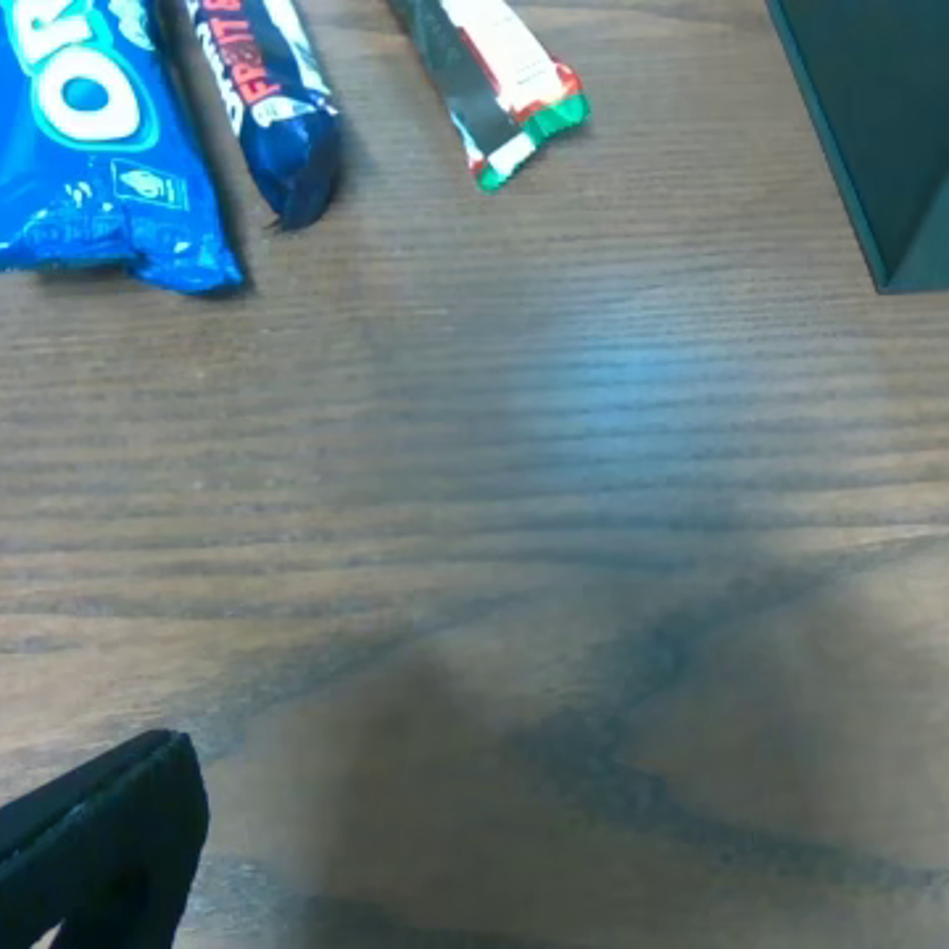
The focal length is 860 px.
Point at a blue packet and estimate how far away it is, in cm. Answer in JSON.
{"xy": [275, 93], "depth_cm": 21.2}
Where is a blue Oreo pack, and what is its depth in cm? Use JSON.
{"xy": [88, 172], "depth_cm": 19.5}
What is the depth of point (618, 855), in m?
0.164
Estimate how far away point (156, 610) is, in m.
0.181
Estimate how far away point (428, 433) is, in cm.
20.4
